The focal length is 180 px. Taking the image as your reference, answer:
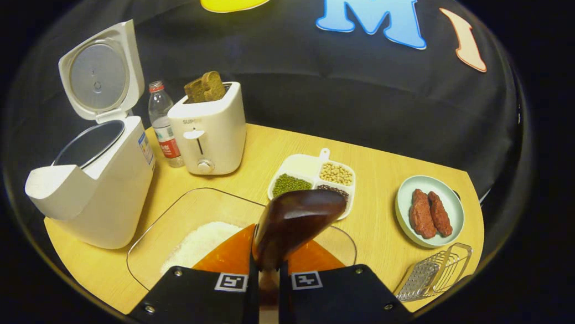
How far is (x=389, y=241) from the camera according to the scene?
0.786ft

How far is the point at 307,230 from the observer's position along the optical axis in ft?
0.211

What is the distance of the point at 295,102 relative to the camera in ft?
1.688

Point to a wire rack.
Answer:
[434,272]

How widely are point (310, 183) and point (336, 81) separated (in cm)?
33.8

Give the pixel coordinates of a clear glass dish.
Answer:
(177, 220)

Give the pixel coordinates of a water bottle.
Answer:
(161, 120)

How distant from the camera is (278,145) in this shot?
0.450 metres

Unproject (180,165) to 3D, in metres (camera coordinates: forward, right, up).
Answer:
(0.346, -0.238, -0.012)

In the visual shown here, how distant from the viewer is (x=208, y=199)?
298mm

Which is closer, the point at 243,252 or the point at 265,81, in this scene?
the point at 243,252

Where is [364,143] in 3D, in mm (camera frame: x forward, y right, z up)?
(543, 255, 66)

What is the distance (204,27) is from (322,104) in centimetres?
49.8

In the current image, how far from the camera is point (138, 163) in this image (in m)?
0.222

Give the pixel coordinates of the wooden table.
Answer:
(382,170)

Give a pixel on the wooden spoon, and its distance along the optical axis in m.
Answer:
[293, 222], 0.062 m

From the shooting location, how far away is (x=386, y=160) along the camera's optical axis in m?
0.419

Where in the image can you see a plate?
[431, 181]

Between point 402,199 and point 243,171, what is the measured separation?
34.3cm

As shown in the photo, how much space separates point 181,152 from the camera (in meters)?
0.285

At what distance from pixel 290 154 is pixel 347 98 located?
25.9 cm

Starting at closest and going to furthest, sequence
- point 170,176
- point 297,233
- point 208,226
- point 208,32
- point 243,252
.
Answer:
point 297,233, point 243,252, point 208,226, point 170,176, point 208,32

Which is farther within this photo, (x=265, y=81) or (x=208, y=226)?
(x=265, y=81)
